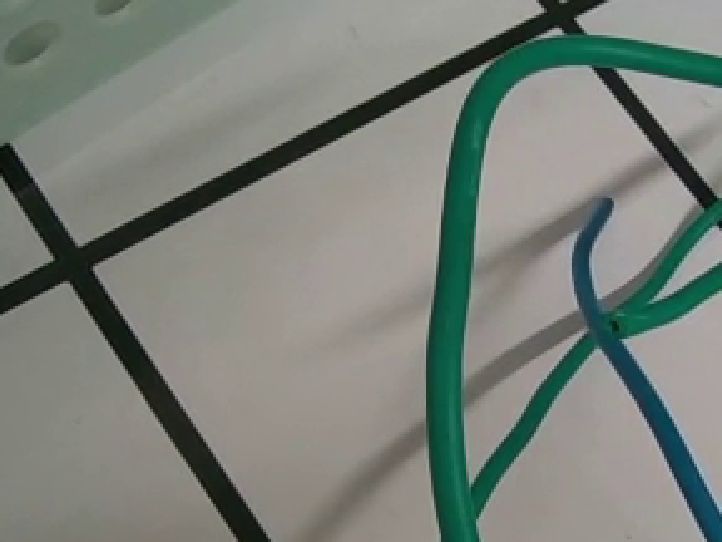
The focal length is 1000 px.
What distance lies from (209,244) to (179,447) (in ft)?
0.110

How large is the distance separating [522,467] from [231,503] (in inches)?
1.76

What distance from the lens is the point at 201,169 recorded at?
16.9 cm

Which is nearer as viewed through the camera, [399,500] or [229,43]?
[399,500]

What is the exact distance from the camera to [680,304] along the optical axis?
165 millimetres

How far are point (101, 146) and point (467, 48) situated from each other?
66 mm

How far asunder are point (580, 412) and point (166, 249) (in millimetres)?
71

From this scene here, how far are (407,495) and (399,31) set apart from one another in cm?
8.4

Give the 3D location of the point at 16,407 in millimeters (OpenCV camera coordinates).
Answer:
(-50, 20, 150)

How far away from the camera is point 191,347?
0.513 feet

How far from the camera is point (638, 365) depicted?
0.527ft

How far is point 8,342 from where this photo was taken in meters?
0.154

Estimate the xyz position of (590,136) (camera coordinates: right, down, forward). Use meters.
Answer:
(0.042, -0.024, 0.179)

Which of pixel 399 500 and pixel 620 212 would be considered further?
pixel 620 212

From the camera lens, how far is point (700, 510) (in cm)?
15.1

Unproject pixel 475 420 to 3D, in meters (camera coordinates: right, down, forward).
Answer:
(0.018, 0.024, 0.156)

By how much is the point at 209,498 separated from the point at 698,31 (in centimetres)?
12.7

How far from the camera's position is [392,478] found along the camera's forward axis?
0.151 m

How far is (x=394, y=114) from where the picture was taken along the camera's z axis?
177 millimetres

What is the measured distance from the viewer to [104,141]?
6.65 inches

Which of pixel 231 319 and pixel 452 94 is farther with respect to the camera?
pixel 452 94
